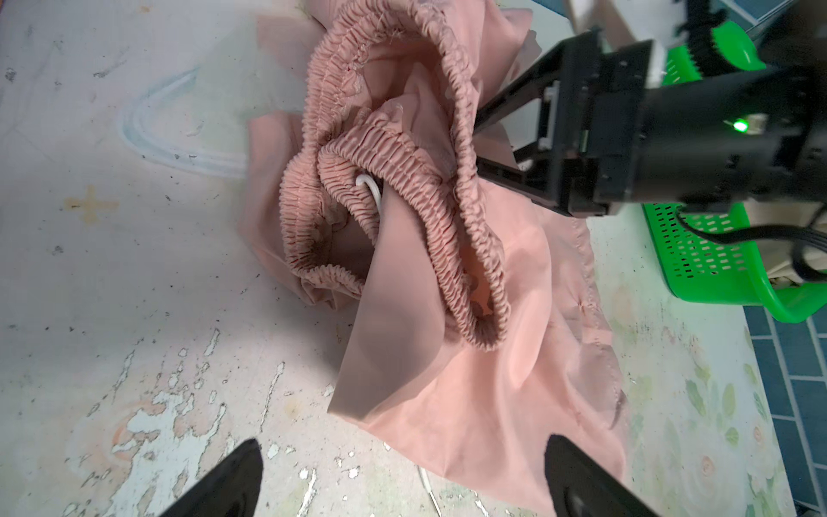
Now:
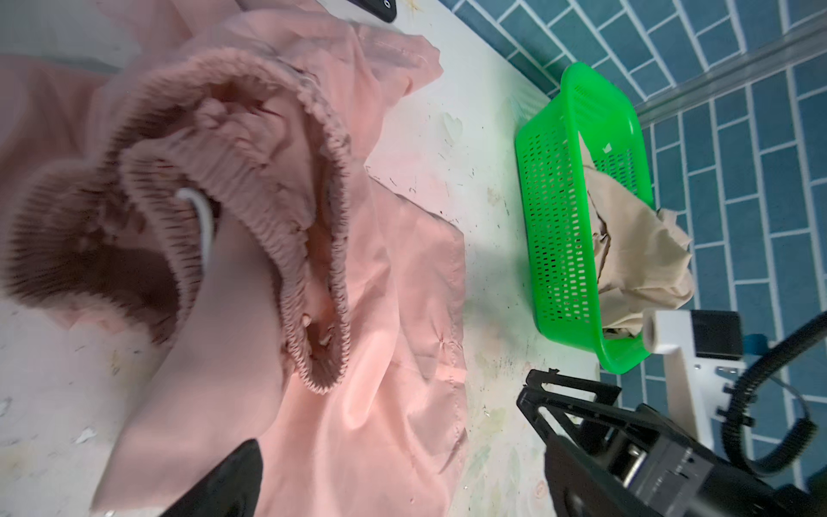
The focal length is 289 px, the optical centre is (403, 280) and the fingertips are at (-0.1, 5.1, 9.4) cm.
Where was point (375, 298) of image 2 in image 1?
[529, 260]
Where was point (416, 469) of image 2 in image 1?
[583, 426]
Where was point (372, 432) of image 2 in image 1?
[531, 393]
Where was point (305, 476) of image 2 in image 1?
[490, 424]
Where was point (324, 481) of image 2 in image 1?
[510, 428]
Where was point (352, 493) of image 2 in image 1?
[530, 445]
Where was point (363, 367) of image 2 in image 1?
[524, 326]
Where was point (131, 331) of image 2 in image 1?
[347, 307]
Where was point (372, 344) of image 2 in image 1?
[531, 303]
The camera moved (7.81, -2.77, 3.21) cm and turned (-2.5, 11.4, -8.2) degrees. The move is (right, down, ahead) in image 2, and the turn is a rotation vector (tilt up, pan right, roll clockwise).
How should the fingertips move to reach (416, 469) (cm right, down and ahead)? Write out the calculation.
Same point in image 1: (583, 426)
Lens distortion: small
With the camera's turn undone = (583, 426) rotated by (2.5, -11.4, 8.2) degrees = (490, 416)
Disparity in x = 490 − 416 = 74 px
Pixels from centre = 490 − 403 = 87 px
Depth = (focal length × move right − pixels from centre × move ahead) / disparity = (289 × 7.81 − 87 × 3.21) / 74 = (2257.09 − 279.27) / 74 = 1977.82 / 74 = 26.7 cm
Right of the camera ≈ 1.3 cm
Down from the camera ≈ 16.2 cm
From the fingertips = (right, down, depth) − fingertips = (1.3, 16.2, 26.7) − (-0.1, 5.1, 9.4) = (1.4, 11.1, 17.3) cm
Between the fingers? no
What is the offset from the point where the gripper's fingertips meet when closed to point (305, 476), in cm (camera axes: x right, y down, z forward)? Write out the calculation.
Same point in image 1: (490, 424)
Lens distortion: small
With the camera's turn undone = (490, 424) rotated by (2.5, -11.4, 8.2) degrees = (410, 411)
Disparity in x = 410 − 305 = 105 px
Pixels from centre = 410 − 403 = 7 px
Depth = (focal length × move right − pixels from centre × move ahead) / disparity = (289 × 7.81 − 7 × 3.21) / 105 = (2257.09 − 22.47) / 105 = 2234.62 / 105 = 21.3 cm
Right of the camera ≈ -7.2 cm
Down from the camera ≈ 13.4 cm
From the fingertips = (right, down, depth) − fingertips = (-7.2, 13.4, 21.3) − (-0.1, 5.1, 9.4) = (-7.1, 8.3, 11.9) cm
Between the fingers? no
